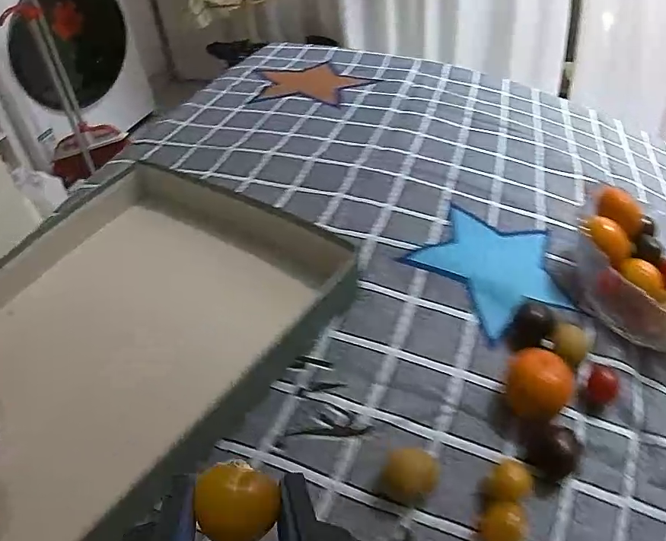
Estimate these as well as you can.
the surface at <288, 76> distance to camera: 55.1 cm
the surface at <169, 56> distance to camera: 191.9 cm
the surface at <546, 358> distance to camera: 22.2 cm
